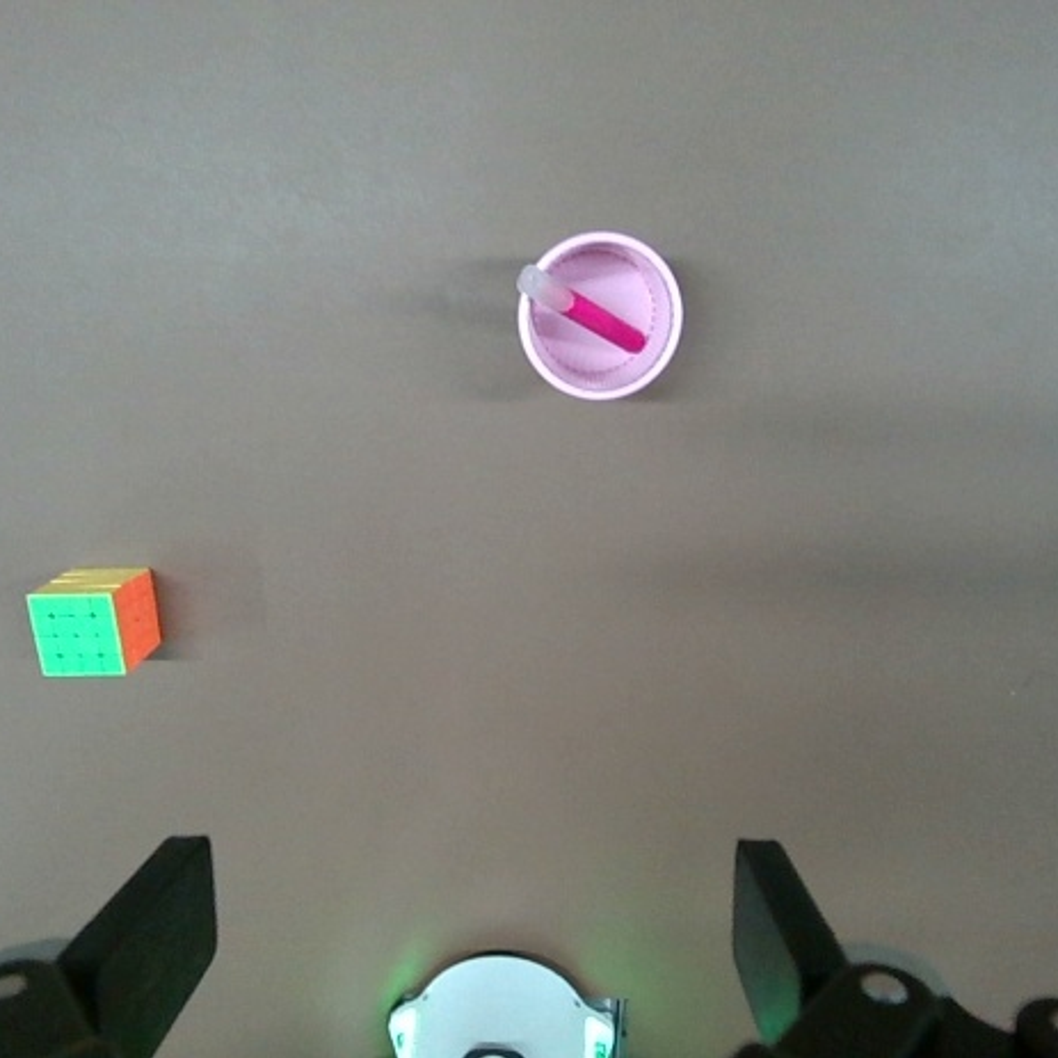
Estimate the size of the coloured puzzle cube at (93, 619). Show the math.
Actual size: about 7.4 cm
Opposite edges: (93, 570), (93, 675)
Apparent size = 675 - 570 = 105 px
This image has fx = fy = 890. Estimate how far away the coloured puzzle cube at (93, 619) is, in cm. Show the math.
Distance = focal length * actual size / apparent size = 890 * 7.4 / 105 = 62.7 cm
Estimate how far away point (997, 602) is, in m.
0.618
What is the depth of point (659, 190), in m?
0.552
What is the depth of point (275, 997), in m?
0.743
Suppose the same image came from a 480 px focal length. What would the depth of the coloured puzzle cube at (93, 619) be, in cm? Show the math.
Distance = focal length * actual size / apparent size = 480 * 7.4 / 105 = 33.8 cm
